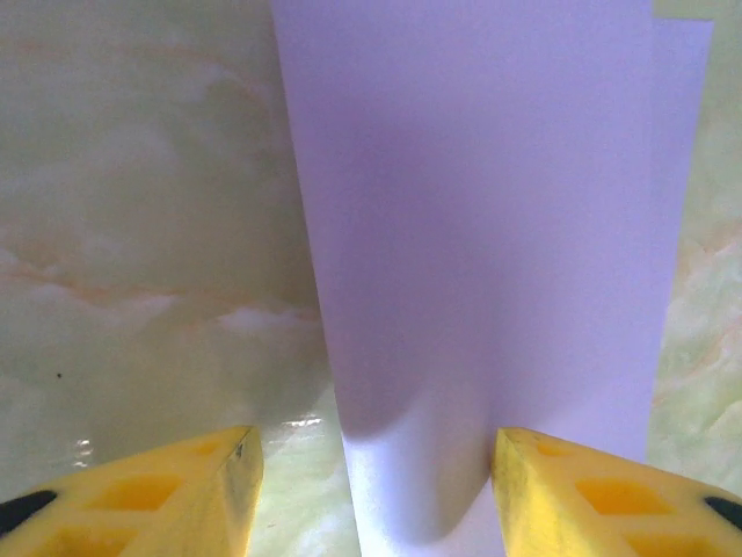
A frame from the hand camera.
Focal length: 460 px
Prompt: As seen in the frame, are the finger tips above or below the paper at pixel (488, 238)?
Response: In the frame, the finger tips are below the paper at pixel (488, 238).

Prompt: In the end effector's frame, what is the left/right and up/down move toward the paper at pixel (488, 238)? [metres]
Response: Shift 0.023 metres to the right and 0.033 metres up.

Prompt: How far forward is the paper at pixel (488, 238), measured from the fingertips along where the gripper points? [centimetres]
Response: Looks like 1.9 centimetres.

